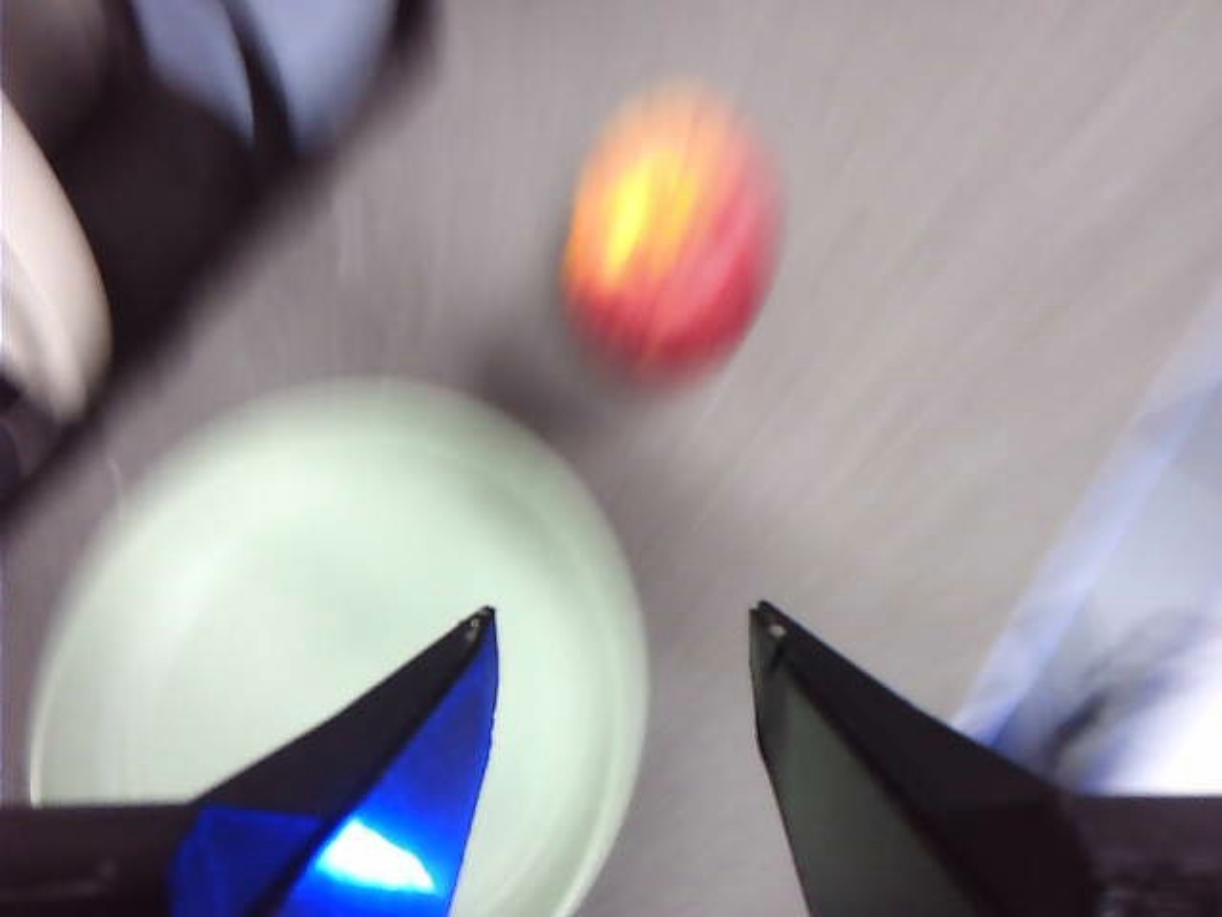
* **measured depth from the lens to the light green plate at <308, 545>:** 328 millimetres
